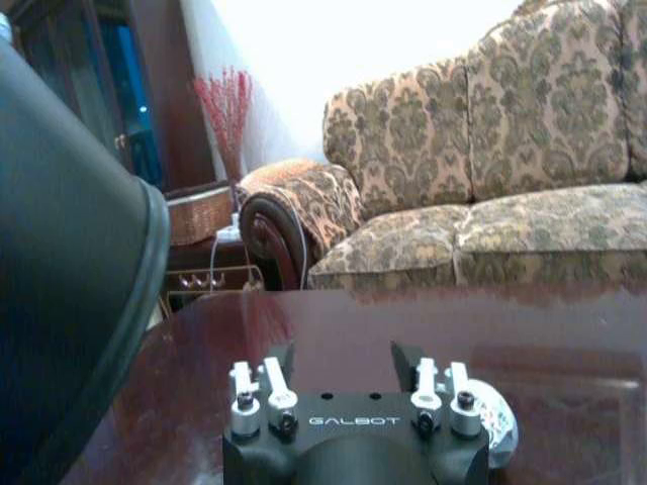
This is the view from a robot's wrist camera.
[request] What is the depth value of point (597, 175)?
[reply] 122.0 centimetres from the camera.
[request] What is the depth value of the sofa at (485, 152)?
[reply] 141.5 centimetres from the camera.
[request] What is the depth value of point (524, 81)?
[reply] 133.8 centimetres from the camera.
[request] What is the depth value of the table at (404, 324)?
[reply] 53.6 centimetres from the camera.
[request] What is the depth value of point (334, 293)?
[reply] 74.1 centimetres from the camera.
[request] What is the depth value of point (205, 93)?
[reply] 224.8 centimetres from the camera.
